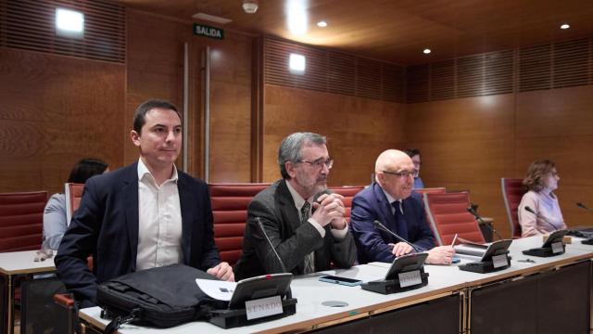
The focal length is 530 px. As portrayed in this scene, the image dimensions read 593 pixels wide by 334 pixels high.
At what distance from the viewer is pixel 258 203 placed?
2338 mm

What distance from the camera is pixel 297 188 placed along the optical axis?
2410mm

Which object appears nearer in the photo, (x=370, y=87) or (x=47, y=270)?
(x=47, y=270)

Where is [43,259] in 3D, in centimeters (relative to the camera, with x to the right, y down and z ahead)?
(-139, 50, 289)

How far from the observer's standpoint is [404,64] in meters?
9.11

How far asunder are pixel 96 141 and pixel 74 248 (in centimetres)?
401

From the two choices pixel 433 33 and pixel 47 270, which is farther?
pixel 433 33

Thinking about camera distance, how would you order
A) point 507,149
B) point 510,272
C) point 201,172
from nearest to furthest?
point 510,272 → point 201,172 → point 507,149

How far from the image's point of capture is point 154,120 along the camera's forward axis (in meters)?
2.10

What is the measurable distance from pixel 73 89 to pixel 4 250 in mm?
2591

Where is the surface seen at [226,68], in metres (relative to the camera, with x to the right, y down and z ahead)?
(-0.91, -1.28, 6.89)

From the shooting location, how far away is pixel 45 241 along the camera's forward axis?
10.6ft

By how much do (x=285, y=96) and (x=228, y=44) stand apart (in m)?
1.08

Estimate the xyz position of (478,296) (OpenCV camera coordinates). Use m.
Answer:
(0.76, 0.54, 2.20)

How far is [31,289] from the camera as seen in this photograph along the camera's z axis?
276cm

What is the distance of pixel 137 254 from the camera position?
207 cm

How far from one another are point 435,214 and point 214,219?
5.11 ft

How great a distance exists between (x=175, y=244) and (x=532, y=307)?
174 cm

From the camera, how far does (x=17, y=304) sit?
283 centimetres

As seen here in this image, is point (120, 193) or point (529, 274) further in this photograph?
point (529, 274)

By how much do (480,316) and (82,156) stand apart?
185 inches

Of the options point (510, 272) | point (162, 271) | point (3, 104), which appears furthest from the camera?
point (3, 104)

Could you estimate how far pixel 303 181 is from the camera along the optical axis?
236cm
